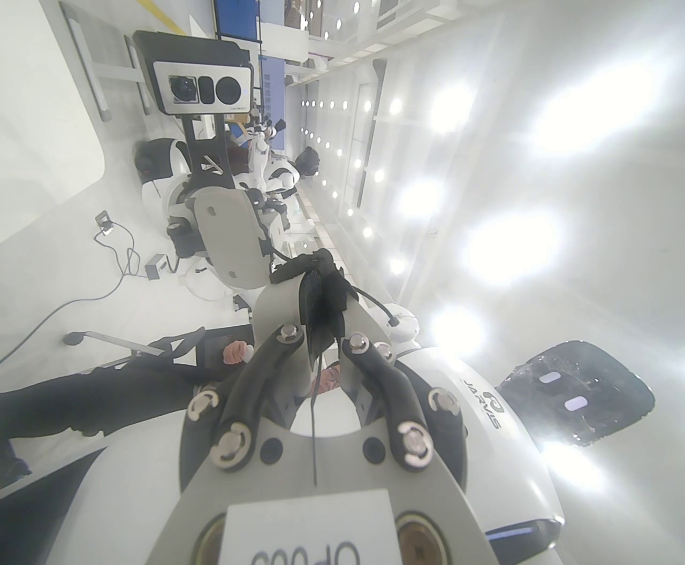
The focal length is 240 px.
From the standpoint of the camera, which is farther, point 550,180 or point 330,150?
point 330,150

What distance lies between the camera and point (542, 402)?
0.45 m

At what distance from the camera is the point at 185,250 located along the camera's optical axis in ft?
0.53

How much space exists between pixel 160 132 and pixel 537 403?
3058 millimetres

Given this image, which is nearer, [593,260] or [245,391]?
[245,391]

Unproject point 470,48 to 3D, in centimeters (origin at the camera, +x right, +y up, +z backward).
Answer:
(207.2, 341.5, -351.9)

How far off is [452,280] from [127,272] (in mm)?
4274

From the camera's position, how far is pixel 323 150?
6.85 metres

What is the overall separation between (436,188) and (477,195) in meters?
0.82

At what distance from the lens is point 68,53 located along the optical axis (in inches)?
48.74

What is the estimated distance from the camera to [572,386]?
446 millimetres

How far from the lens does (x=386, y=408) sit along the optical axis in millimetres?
70

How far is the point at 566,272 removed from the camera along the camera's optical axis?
2.62 meters

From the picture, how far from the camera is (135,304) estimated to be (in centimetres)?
169.3

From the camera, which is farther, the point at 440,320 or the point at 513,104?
the point at 440,320

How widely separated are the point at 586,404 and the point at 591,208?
308.7 cm

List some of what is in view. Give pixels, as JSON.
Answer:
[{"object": "strap", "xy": [313, 407]}]

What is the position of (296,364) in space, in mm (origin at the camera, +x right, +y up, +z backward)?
(-13, -31, -90)
